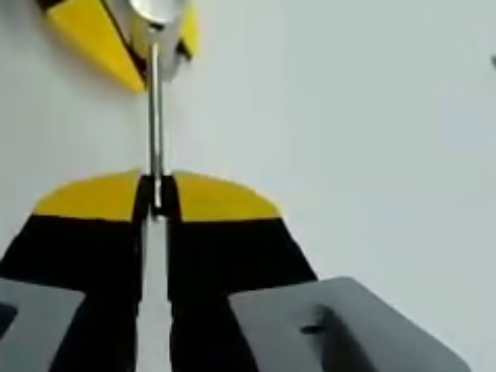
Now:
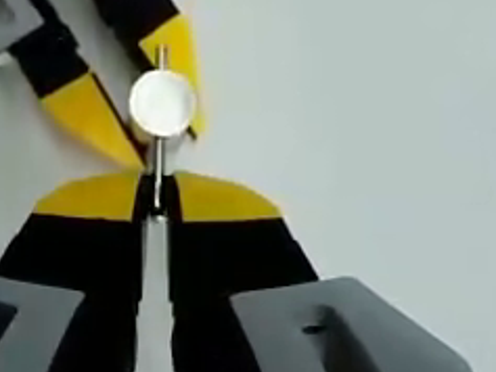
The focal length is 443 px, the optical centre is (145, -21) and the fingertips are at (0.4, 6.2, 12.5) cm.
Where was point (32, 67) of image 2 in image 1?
out of view
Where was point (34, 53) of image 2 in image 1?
out of view
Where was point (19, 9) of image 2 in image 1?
out of view
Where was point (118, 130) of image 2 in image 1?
[118, 43]
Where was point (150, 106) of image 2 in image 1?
out of view
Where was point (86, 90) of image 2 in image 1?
[89, 4]
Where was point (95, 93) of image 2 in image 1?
[97, 6]
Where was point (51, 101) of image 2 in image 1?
[55, 11]
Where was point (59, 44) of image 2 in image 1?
out of view
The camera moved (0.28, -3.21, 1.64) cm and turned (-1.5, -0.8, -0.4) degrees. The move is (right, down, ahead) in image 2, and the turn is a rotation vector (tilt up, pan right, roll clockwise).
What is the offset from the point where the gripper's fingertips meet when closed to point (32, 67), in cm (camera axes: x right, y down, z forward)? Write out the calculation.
Same point in image 1: out of view, so can't triangulate
Depth by eye ≈ 14.6 cm
Right of the camera ≈ -3.9 cm
Down from the camera ≈ 3.0 cm
From the fingertips = (right, down, depth) − fingertips = (-3.9, 3.0, 14.6) − (0.4, 6.2, 12.5) = (-4.3, -3.2, 2.1) cm
Would the fingertips close on that exact spot? no
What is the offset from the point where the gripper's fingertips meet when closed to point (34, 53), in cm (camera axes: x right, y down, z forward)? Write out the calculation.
Same point in image 1: out of view, so can't triangulate
Depth by eye ≈ 14.7 cm
Right of the camera = (x − centre x) × depth ÷ focal length = (34 − 145) × 14.7 ÷ 443 = -3.7 cm
Down from the camera = (y − centre y) × depth ÷ focal length = (53 − (-21)) × 14.7 ÷ 443 = 2.5 cm
From the fingertips = (right, down, depth) − fingertips = (-3.7, 2.5, 14.7) − (0.4, 6.2, 12.5) = (-4.1, -3.7, 2.2) cm
Would the fingertips close on that exact spot? no
